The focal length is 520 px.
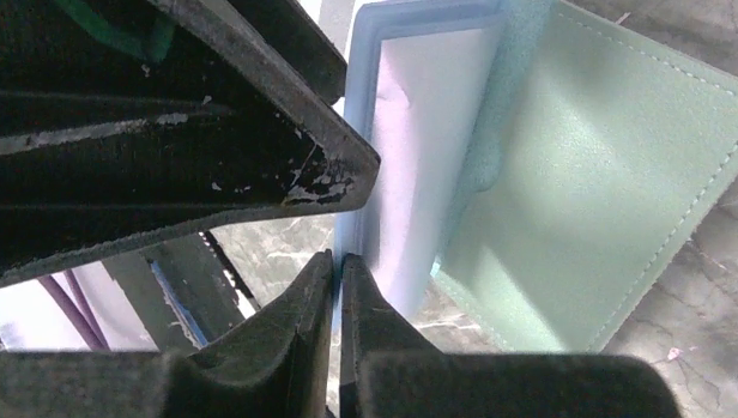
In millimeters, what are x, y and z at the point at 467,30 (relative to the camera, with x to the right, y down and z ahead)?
(28, -51, 147)

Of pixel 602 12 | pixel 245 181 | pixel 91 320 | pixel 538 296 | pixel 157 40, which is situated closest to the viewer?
pixel 157 40

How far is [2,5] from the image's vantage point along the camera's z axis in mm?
62

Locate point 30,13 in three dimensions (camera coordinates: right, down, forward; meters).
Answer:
(-0.043, -0.025, 0.064)

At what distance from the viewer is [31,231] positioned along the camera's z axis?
0.267ft

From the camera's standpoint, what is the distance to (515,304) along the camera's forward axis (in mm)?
174

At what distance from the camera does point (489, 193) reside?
167 millimetres

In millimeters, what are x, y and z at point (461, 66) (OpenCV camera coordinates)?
(27, -41, 151)

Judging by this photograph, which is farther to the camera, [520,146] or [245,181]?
[520,146]

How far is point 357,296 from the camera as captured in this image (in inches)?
4.21

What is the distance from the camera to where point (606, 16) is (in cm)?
14.4

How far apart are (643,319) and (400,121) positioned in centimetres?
9.6

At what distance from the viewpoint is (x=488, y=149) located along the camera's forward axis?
165mm

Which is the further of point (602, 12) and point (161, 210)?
point (602, 12)

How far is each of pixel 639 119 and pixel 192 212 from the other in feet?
0.385

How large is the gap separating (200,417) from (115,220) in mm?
59

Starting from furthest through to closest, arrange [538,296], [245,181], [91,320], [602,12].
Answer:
[91,320]
[538,296]
[602,12]
[245,181]

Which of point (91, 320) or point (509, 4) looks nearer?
point (509, 4)

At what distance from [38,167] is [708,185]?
0.148 m

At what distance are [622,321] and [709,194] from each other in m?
0.044

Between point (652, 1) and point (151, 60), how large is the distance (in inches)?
5.03

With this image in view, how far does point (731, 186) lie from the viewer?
0.137m

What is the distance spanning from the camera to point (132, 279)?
1.186 feet
